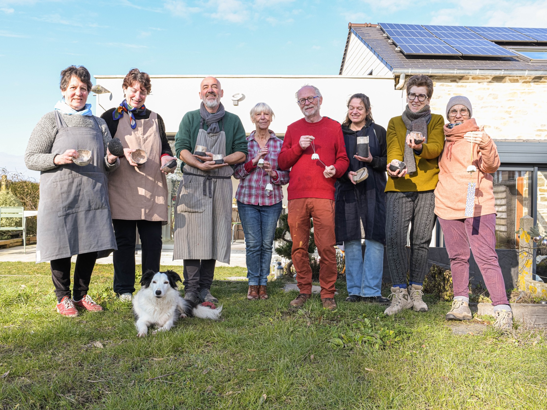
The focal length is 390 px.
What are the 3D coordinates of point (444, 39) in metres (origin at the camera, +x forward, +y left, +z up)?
(10.32, -4.48, 4.35)

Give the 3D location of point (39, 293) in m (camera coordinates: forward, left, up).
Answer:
(4.29, 2.56, -0.96)

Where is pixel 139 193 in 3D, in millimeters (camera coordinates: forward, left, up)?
(3823, 1311, 113)

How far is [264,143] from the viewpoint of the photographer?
166 inches

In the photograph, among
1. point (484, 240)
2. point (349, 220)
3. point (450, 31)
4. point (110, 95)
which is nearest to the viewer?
point (484, 240)

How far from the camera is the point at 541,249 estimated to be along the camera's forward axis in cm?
498

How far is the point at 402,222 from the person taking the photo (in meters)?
3.69

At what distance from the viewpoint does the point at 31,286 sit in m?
4.86

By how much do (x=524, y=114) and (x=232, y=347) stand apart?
810cm

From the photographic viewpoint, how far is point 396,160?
3.43 meters

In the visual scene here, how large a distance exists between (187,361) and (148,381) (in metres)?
0.32

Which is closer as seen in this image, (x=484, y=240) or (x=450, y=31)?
(x=484, y=240)

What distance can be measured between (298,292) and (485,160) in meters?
2.33

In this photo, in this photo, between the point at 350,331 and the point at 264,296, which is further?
the point at 264,296

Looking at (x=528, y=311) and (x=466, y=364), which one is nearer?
(x=466, y=364)

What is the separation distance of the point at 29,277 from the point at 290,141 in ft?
16.5

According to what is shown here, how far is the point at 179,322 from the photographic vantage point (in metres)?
3.32

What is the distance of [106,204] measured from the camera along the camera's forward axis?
3.54m

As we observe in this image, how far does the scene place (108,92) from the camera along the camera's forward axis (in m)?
8.58

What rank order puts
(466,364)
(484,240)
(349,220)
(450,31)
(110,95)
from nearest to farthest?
1. (466,364)
2. (484,240)
3. (349,220)
4. (110,95)
5. (450,31)

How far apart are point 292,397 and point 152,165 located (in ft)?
8.68

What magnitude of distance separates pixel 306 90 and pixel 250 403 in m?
2.73

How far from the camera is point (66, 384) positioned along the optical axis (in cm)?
219
